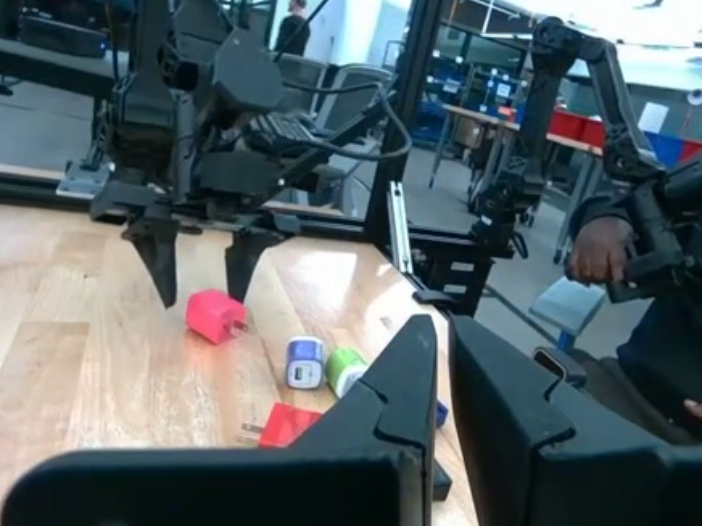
**width check, the red-pink block seen at (216, 314) vs 20mm: is it wider**
Yes.

